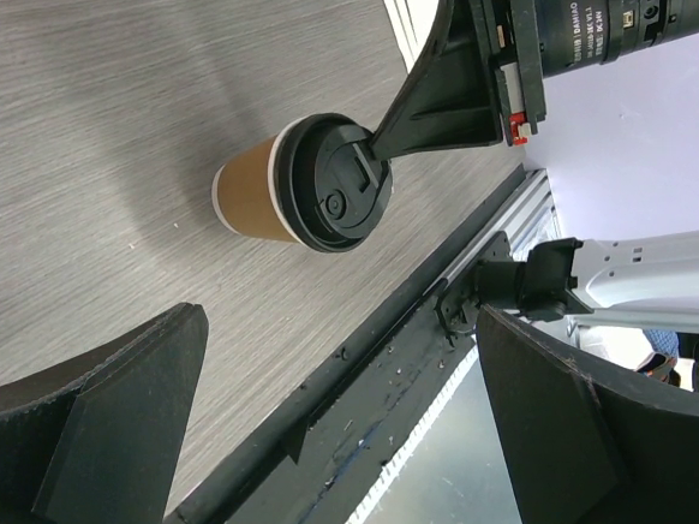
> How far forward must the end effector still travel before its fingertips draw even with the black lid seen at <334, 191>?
0.130m.
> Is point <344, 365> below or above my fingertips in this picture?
Below.
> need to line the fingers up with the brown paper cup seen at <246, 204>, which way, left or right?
Left.
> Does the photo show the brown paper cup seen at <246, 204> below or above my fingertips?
Above.
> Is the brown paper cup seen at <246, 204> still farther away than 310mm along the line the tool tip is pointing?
Nope.
